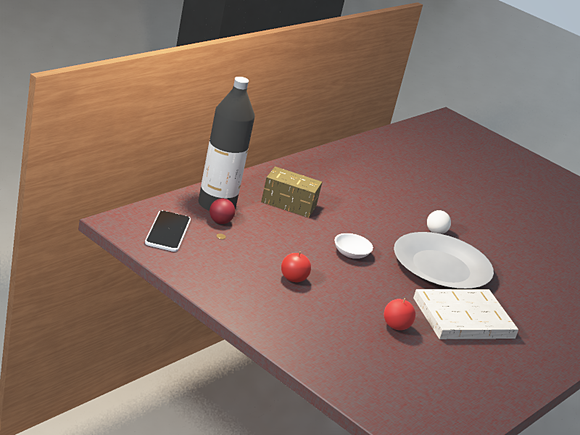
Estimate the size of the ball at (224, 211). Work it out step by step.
Actual size ≈ 5.4 cm
Edge pixels: (209, 211), (234, 211)
Apparent size = 234 − 209 = 25 px
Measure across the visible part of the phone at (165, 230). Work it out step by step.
Actual size ≈ 7.1 cm
Edge pixels: (153, 225), (182, 237)
Apparent size = √((182 − 153)² + (237 − 225)²) = 31 px
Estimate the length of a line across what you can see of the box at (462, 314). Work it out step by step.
Actual size ≈ 18.3 cm
Edge pixels: (423, 314), (507, 314)
Apparent size = 507 − 423 = 84 px
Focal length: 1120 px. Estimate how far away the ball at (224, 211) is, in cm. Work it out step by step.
Distance = focal length × actual size ÷ apparent size = 1120 × 5.4 ÷ 25 = 241.9 cm
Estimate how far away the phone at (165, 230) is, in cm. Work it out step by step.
Distance = focal length × actual size ÷ apparent size = 1120 × 7.1 ÷ 31 = 256.5 cm
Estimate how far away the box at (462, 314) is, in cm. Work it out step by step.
Distance = focal length × actual size ÷ apparent size = 1120 × 18.3 ÷ 84 = 244.0 cm
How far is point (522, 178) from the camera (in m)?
3.040
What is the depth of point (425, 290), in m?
2.386
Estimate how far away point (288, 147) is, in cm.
318.7
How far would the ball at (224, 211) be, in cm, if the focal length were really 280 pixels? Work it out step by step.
Distance = focal length × actual size ÷ apparent size = 280 × 5.4 ÷ 25 = 60.5 cm
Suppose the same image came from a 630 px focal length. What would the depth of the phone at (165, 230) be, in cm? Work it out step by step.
Distance = focal length × actual size ÷ apparent size = 630 × 7.1 ÷ 31 = 144.3 cm
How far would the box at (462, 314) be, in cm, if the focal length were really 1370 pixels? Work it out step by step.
Distance = focal length × actual size ÷ apparent size = 1370 × 18.3 ÷ 84 = 298.5 cm
